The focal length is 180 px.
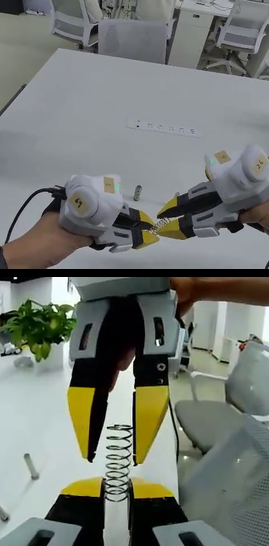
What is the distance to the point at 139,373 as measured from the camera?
0.11 m

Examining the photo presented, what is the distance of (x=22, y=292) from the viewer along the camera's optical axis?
15.356 ft

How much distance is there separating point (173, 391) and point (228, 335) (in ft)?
9.85

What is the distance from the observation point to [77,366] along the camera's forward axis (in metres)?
0.12

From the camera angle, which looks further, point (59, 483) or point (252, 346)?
point (252, 346)

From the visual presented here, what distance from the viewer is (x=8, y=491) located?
235mm

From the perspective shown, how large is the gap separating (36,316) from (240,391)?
122.1 cm

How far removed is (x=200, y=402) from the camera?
46.75 inches

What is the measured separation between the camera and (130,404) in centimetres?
54.2

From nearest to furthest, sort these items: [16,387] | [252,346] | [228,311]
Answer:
[16,387] < [252,346] < [228,311]

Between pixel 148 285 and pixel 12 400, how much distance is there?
565mm

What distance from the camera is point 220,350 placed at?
14.074 feet

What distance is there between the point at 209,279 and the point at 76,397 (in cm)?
20.5

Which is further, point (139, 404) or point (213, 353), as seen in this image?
point (213, 353)

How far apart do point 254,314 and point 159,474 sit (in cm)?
526.8

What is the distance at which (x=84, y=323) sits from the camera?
0.13 meters

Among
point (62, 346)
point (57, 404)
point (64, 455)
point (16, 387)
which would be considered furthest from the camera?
point (62, 346)

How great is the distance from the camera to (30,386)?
1.929ft

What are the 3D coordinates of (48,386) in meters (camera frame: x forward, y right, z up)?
(0.606, -0.321, 0.091)

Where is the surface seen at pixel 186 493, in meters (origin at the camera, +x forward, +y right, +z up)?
(0.280, 0.093, -0.144)

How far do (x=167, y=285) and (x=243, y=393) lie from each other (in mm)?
1132

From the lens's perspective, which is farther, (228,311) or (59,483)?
(228,311)

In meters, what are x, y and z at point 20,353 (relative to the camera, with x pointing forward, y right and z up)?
(1.012, -0.783, 0.389)
